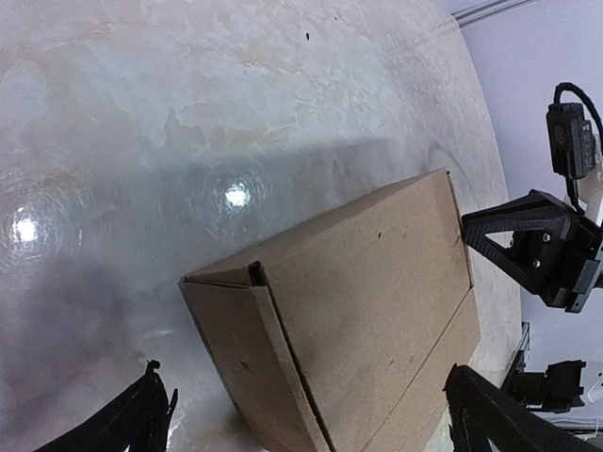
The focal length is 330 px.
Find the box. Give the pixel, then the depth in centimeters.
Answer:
(357,311), 12.6 centimeters

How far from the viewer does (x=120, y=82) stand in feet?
0.403

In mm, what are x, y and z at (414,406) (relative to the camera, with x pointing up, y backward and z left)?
(-92, -147, -57)

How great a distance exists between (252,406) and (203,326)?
0.132 ft

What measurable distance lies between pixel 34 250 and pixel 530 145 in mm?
787

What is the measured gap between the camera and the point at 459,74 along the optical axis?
0.470m

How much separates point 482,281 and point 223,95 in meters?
0.392

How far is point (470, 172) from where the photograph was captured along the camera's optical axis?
0.413m

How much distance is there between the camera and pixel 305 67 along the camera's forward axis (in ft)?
0.679

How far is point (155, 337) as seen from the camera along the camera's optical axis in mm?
122

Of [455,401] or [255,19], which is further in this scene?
[255,19]

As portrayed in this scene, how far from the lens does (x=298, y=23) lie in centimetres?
20.9

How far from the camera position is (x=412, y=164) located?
11.37 inches

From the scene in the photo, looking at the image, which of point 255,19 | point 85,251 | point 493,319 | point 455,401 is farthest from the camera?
point 493,319

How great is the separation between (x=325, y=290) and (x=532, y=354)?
0.796 m

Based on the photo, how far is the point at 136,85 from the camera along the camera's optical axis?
128mm

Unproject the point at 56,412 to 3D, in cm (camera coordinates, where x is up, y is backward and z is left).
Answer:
(-7.0, -8.7, 9.3)

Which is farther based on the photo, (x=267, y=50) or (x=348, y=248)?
(x=267, y=50)
